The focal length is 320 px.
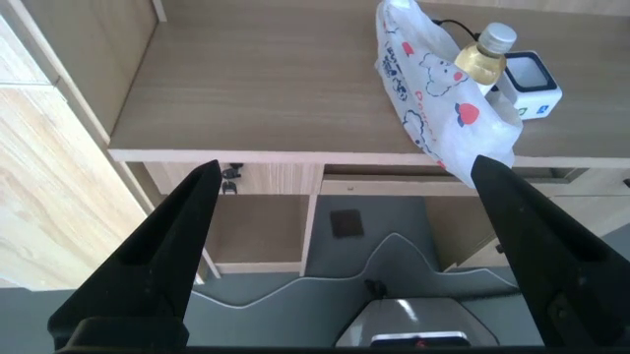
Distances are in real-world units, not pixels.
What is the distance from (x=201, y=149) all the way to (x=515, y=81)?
1.737ft

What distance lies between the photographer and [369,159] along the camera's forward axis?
505mm

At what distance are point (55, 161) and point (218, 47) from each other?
32.8cm

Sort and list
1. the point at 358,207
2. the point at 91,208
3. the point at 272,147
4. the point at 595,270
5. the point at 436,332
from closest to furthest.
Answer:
the point at 595,270
the point at 272,147
the point at 91,208
the point at 436,332
the point at 358,207

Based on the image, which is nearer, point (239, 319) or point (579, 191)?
point (579, 191)

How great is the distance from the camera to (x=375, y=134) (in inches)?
20.39

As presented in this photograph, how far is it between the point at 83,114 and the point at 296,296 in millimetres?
823

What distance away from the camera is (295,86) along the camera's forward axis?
0.56 meters

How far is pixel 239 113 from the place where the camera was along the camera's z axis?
514mm

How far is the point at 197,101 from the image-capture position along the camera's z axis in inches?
20.39

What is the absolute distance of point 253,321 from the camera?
100.2 centimetres

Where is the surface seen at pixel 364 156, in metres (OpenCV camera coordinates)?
(0.077, -0.042, 0.500)

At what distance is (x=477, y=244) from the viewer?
0.94m

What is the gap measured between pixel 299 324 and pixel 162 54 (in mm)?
832

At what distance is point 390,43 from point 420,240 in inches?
34.45

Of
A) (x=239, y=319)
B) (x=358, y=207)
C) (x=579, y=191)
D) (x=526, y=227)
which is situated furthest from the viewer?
(x=358, y=207)

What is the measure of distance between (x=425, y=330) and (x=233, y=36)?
2.772 ft

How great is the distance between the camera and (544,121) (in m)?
0.59

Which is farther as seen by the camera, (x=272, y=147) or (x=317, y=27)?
(x=317, y=27)

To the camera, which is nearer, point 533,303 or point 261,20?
point 533,303

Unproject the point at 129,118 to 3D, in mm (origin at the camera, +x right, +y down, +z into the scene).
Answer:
(-282, -100, 484)

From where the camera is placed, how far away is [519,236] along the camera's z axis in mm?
101

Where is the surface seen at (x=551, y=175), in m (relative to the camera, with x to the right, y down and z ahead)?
(0.478, -0.017, 0.646)
